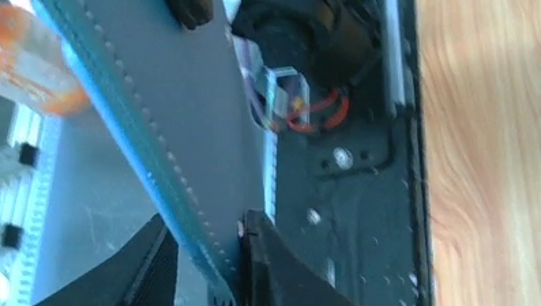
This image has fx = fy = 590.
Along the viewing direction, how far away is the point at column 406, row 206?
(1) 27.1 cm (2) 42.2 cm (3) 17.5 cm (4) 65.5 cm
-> 2
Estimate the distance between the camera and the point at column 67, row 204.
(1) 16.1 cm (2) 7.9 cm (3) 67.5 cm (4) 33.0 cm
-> 3
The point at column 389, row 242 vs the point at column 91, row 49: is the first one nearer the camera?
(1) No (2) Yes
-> 1
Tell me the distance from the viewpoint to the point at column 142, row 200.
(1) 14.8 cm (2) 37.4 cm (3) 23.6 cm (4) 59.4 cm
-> 4
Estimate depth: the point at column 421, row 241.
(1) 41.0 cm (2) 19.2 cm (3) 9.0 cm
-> 1
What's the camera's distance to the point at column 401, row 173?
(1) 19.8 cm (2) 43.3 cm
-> 2
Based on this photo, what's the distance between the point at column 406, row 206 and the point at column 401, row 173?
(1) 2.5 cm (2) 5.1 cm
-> 1
